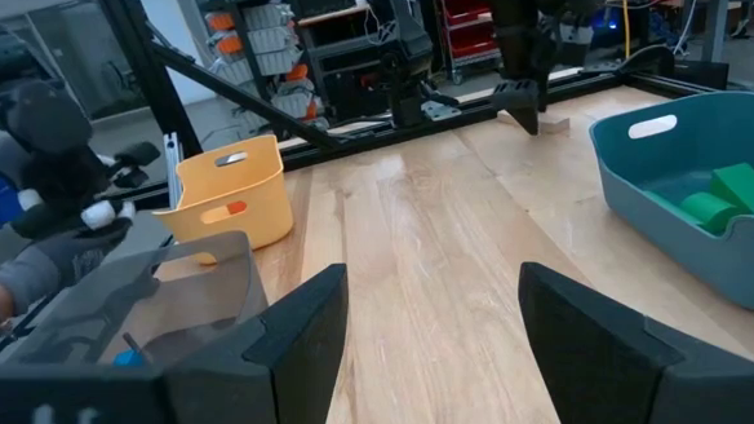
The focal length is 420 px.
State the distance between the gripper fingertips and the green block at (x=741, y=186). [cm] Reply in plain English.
Something like 35.8 centimeters.

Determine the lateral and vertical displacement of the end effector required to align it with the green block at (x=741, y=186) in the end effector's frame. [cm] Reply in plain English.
Shift 27.5 centimeters right and 4.7 centimeters down.

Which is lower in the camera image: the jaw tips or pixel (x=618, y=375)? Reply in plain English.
In the camera image, pixel (x=618, y=375) appears lower than the jaw tips.

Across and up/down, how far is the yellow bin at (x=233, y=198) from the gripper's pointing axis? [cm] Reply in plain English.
Shift 17.5 centimeters left and 8.7 centimeters down.

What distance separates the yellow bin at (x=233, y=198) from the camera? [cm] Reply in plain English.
I'd estimate 43.0 centimeters.

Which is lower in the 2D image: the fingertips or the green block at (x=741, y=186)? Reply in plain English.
In the 2D image, the fingertips appear lower than the green block at (x=741, y=186).

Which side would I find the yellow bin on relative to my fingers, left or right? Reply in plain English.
My answer: left.

